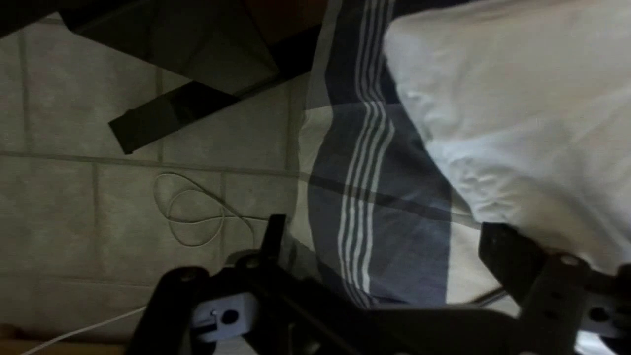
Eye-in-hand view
shallower of the spot at (478, 315) and the spot at (105, 244) = spot at (478, 315)
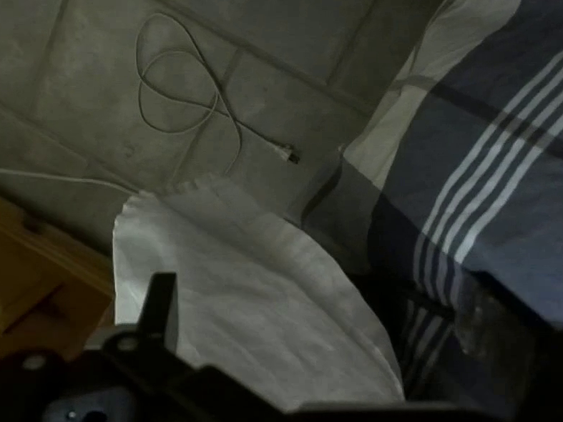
shallower of the spot at (8, 151) and the spot at (529, 102) = spot at (529, 102)
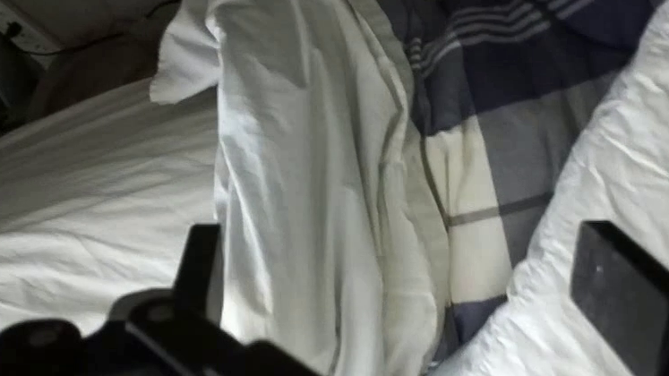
shallower of the spot at (325, 362) and the spot at (52, 285) = spot at (325, 362)
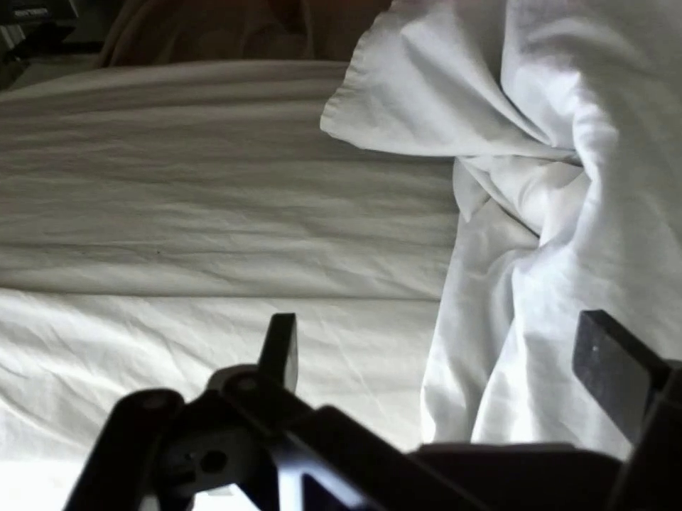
shallower of the spot at (350, 427) and the spot at (188, 30) = spot at (350, 427)
